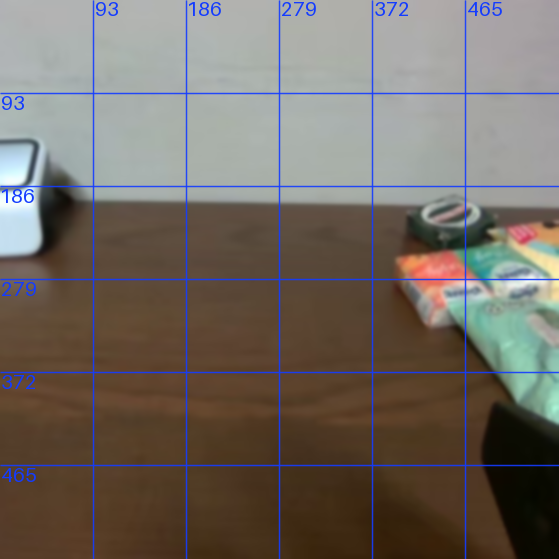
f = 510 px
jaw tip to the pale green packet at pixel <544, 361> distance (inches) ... 12.1
